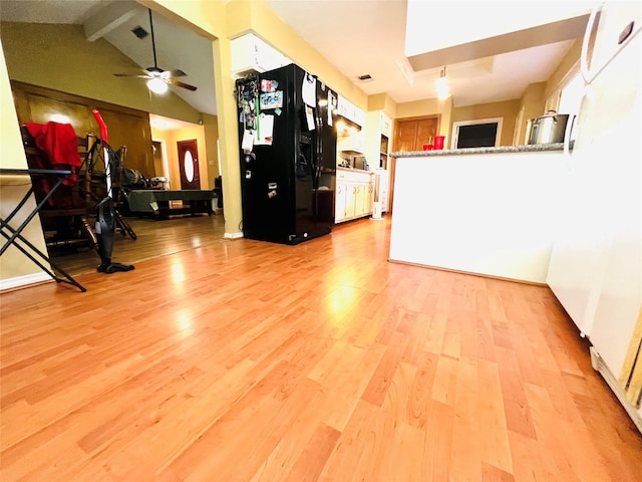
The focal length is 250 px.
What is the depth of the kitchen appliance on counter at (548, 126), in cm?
166.0
